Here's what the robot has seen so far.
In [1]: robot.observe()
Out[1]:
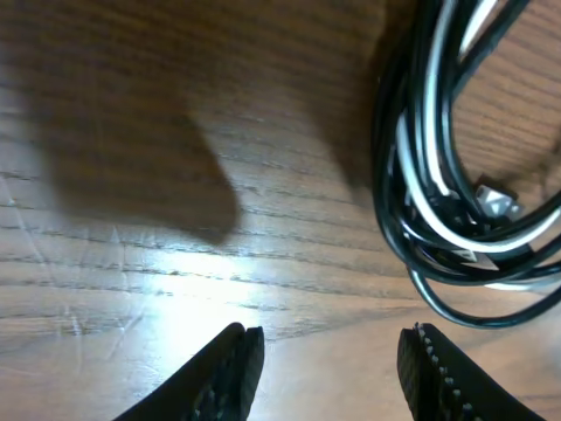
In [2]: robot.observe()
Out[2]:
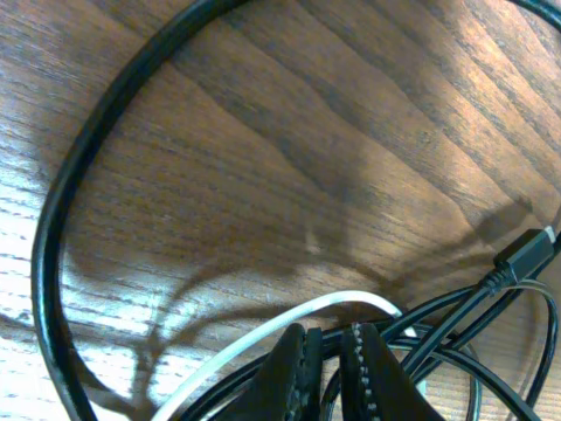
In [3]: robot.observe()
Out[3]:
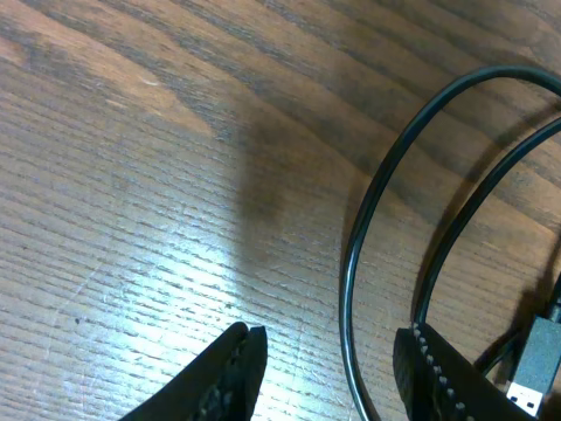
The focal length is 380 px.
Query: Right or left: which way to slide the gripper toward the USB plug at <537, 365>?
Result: Right
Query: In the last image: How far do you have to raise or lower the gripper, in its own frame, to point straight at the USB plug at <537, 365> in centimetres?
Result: Down by 4.2 cm
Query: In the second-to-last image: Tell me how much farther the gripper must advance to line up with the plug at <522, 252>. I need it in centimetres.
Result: Approximately 3.9 cm
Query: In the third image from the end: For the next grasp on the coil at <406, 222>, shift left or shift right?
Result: Right
